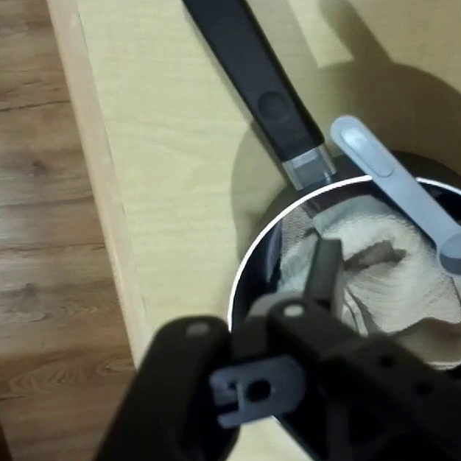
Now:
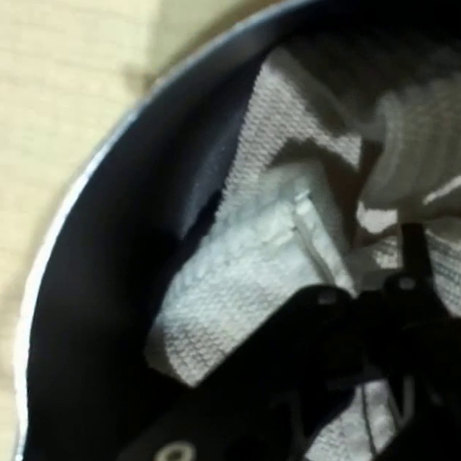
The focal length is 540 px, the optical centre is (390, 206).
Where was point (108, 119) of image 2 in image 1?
[222, 238]
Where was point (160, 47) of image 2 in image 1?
[236, 201]
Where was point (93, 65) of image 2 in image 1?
[210, 217]
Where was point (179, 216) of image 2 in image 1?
[263, 273]
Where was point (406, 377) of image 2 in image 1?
on the gripper
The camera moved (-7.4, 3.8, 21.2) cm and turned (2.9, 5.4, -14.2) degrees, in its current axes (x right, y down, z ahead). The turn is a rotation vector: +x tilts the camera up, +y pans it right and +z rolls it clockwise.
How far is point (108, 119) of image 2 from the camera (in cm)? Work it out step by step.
Match in image 1: (222, 238)
Lens distortion: small
Corrected for the turn = (222, 238) rotated by (-2.9, -5.4, 14.2) degrees = (158, 217)
Disparity in y = 217 - 119 = 98 px
Pixels from centre = 217 - 206 = 11 px
Depth = (focal length × move down - pixels from centre × move ahead) / disparity = (540 × 3.8 - 11 × 21.2) / 98 = (2052 - 233.2) / 98 = 1818.8 / 98 = 18.6 cm
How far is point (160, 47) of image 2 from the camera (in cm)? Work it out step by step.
Match in image 1: (236, 201)
Lens distortion: small
Corrected for the turn = (236, 201) rotated by (-2.9, -5.4, 14.2) degrees = (183, 183)
Disparity in y = 183 - 47 = 136 px
Pixels from centre = 183 - 206 = -23 px
Depth = (focal length × move down - pixels from centre × move ahead) / disparity = (540 × 3.8 - (-23) × 21.2) / 136 = (2052 - (-487.6)) / 136 = 2539.6 / 136 = 18.7 cm
